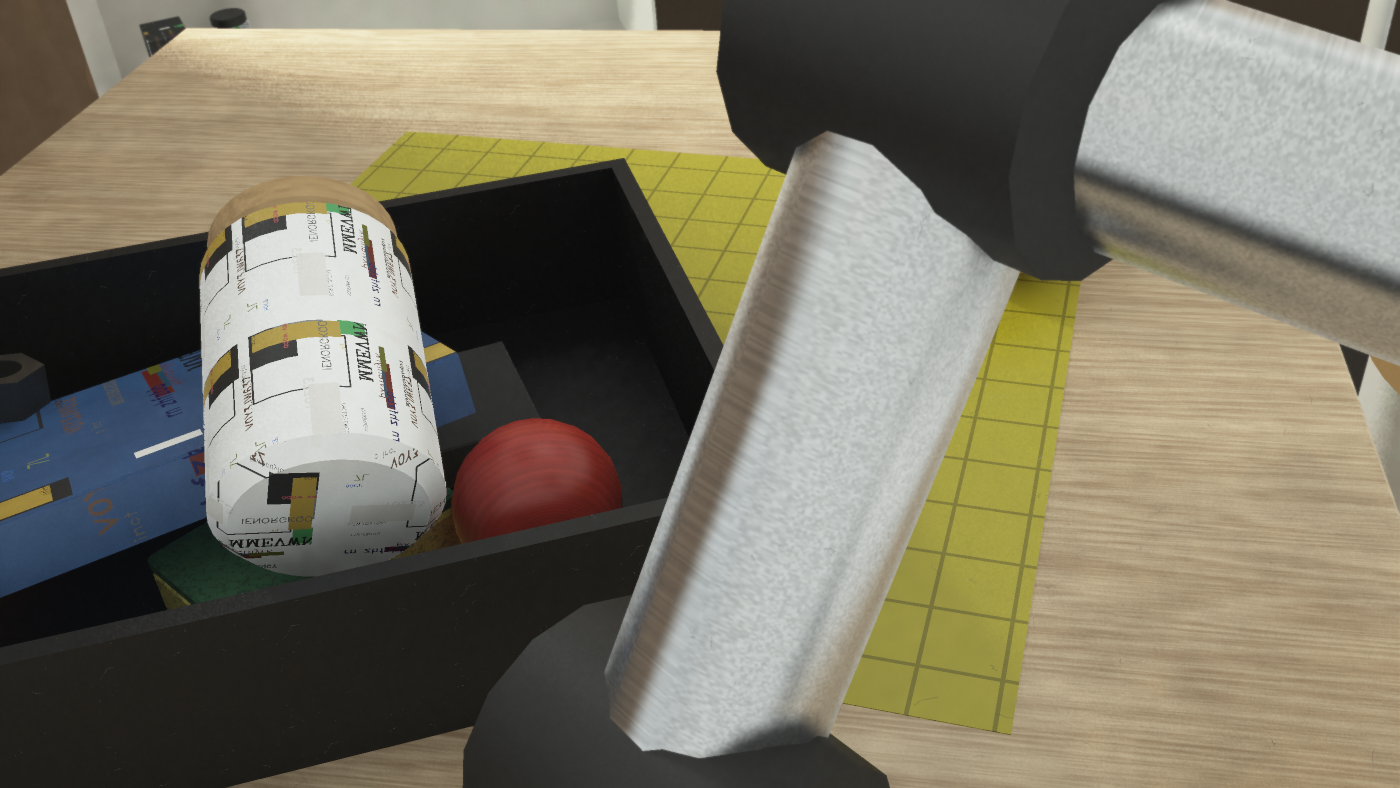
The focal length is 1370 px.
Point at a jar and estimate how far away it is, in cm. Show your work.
Position in the image: (314, 382)
Endpoints: (203, 392), (424, 356)
Size in pixels = sqrt((424 - 203)^2 + (392 - 356)^2) = 224 px
True size: about 7.4 cm
Distance from the camera = focal length * true size / size in pixels = 1370 * 7.4 / 224 = 45.3 cm
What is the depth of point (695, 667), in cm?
28.3
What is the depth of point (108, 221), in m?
0.802
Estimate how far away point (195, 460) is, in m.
0.465
